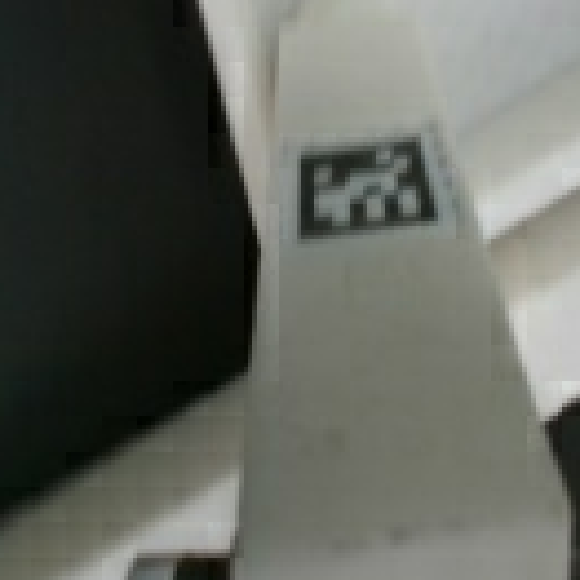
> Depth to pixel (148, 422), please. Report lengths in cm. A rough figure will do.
22 cm
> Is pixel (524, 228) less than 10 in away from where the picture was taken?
Yes
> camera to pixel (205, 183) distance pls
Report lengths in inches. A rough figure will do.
8 in
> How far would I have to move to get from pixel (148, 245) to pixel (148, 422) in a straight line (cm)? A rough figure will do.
3 cm
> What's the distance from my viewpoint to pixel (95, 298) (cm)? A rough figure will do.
21 cm
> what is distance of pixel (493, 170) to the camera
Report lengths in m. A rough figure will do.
0.16 m
